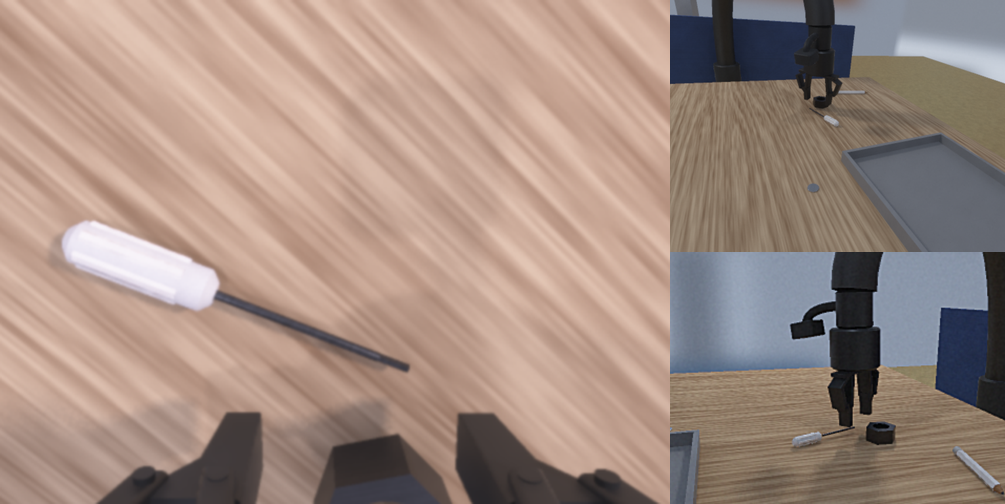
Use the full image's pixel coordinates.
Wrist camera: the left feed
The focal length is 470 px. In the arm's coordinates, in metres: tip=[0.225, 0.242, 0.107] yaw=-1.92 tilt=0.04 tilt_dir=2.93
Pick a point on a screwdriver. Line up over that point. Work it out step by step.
Screwdriver: at (177, 279)
Where the gripper would land: (351, 392)
Error right in the image: about -0.049 m
Error up in the image: about 0.042 m
Image right, in the arm's axes = (cos(yaw), sin(yaw)) = (cos(-1.92), sin(-1.92)) = (-0.342, -0.940)
Image up, in the arm's axes = (-sin(yaw), cos(yaw)) = (0.940, -0.342)
Move = error right * image right + error up * image up = -0.049 * (-0.342, -0.940) + 0.042 * (0.940, -0.342) = (0.056, 0.032) m
Target = tip + move = (0.225, 0.242) + (0.056, 0.032) = (0.281, 0.274) m
Length of the move = sqrt(0.056^2 + 0.032^2) = 0.064 m
Lined up before the move (within 0.02 m)? 0.064 >= 0.02, so no
